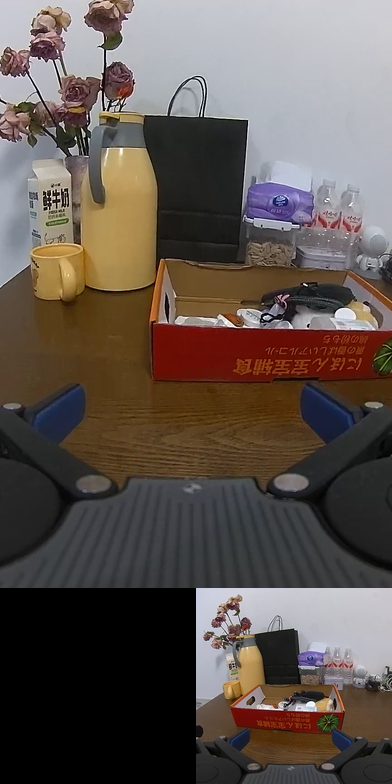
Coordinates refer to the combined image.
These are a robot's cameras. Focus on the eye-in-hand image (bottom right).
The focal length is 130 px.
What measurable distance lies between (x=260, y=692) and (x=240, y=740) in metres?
0.46

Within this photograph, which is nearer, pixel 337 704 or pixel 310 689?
pixel 337 704

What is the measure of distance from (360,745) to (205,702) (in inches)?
55.02

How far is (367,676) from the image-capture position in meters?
0.67

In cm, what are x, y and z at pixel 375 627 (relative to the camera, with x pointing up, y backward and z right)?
(37.8, -60.5, 50.3)

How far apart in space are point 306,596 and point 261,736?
786mm

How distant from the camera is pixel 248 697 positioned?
45.3 centimetres

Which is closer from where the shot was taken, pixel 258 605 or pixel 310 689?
pixel 310 689

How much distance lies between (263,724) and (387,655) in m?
0.82

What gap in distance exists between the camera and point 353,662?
2.318 feet

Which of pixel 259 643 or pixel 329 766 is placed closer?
pixel 329 766

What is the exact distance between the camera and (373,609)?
1.865 ft

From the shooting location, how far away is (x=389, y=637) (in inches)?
23.43

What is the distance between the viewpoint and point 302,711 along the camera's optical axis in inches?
12.02

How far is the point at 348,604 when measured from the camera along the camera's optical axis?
1.966ft

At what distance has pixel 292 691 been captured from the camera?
54.1 cm

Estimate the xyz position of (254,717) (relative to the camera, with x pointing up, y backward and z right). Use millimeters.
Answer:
(-87, -339, -114)
